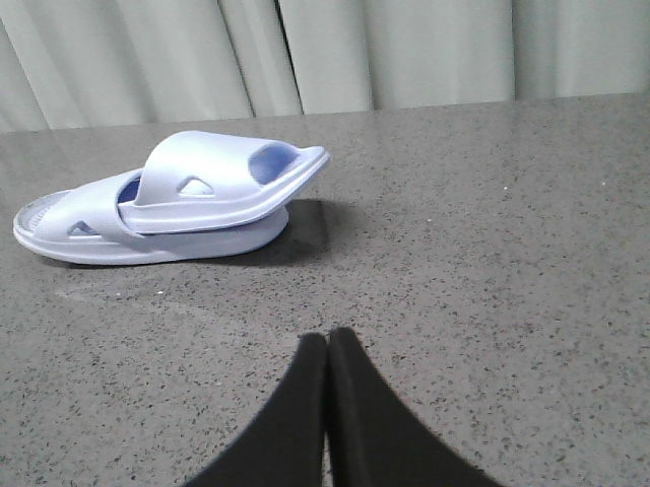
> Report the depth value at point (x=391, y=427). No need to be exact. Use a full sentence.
The camera's distance to point (x=391, y=427) comes out to 3 in.
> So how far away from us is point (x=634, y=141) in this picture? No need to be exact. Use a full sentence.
The z-distance from the camera to point (x=634, y=141) is 17 in.
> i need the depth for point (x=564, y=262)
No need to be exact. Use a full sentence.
From the lens, point (x=564, y=262) is about 13 in away.
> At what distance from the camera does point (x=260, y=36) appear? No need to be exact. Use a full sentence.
The camera's distance to point (x=260, y=36) comes out to 24 in.
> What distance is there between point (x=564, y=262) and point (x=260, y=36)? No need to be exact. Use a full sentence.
The actual distance between point (x=564, y=262) and point (x=260, y=36) is close to 18 in.
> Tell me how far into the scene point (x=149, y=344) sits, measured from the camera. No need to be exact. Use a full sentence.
Point (x=149, y=344) is at a depth of 13 in.
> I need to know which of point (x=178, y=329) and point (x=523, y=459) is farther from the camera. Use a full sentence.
In terms of distance to the camera, between point (x=178, y=329) and point (x=523, y=459) the larger belongs to point (x=178, y=329).
